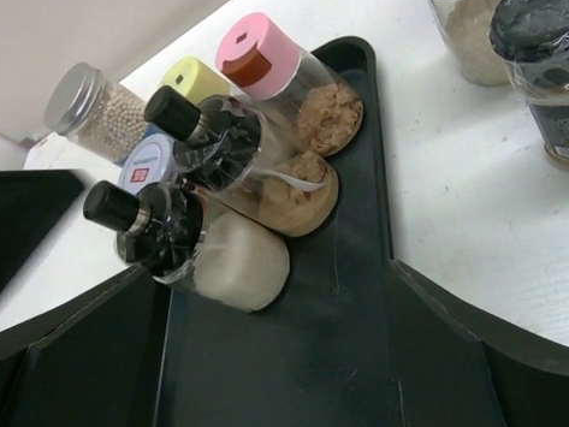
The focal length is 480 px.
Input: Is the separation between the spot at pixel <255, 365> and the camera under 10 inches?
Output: no
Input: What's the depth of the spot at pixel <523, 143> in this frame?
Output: Maybe 10.8 inches.
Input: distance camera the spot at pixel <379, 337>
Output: The camera is 11.2 inches from the spot at pixel <379, 337>.
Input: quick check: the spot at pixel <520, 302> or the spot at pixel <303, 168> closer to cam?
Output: The spot at pixel <520, 302> is nearer the lens.
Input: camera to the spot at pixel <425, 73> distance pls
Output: I'd estimate 13.4 inches.
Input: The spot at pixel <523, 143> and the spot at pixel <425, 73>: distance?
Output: Somewhere around 3.8 inches.
